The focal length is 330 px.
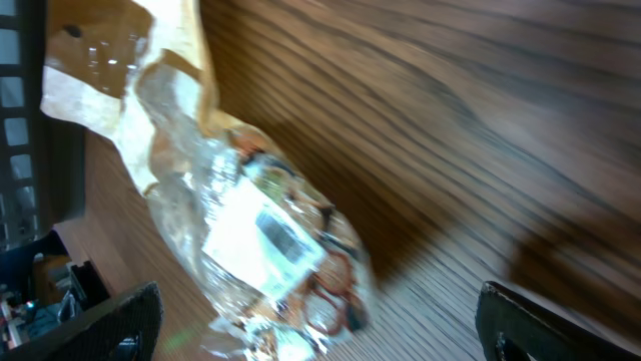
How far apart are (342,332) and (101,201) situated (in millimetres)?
308

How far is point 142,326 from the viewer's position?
8.5cm

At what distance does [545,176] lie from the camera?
92 millimetres

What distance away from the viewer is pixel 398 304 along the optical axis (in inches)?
5.12

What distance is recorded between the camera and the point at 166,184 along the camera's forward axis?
16.4cm

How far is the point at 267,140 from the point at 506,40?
0.082m

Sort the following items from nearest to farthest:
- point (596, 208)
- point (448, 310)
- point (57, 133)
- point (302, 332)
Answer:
1. point (596, 208)
2. point (448, 310)
3. point (302, 332)
4. point (57, 133)

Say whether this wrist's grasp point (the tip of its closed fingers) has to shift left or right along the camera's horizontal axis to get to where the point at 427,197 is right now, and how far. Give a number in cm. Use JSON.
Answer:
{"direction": "right", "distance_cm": 3.9}

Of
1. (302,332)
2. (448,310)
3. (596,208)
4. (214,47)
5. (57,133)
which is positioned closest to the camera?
(596,208)

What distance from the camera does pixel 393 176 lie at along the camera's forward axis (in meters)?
0.122

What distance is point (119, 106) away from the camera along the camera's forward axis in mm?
195

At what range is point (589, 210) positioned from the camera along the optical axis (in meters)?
0.087

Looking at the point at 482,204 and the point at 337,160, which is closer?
the point at 482,204

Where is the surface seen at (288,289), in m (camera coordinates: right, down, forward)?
(-0.011, 0.044, 0.130)

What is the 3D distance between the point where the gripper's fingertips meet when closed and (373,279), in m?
0.048

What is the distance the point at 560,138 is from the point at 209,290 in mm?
155

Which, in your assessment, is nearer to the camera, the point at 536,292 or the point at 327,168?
the point at 536,292

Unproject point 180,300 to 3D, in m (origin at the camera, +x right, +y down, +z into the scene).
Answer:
(-0.107, 0.095, 0.252)

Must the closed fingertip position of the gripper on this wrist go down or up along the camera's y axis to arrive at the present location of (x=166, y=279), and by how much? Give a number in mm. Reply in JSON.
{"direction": "down", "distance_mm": 46}

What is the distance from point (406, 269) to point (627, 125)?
0.257 feet

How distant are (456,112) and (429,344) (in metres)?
0.088

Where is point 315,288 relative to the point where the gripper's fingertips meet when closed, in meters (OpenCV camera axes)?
(0.000, 0.006, 0.028)

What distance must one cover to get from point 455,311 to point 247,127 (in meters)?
0.101

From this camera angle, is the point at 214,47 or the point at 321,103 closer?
the point at 321,103

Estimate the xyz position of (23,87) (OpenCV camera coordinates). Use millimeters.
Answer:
(-241, -75, 264)

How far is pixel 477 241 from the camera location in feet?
0.351

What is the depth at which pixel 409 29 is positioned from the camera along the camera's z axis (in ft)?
0.355
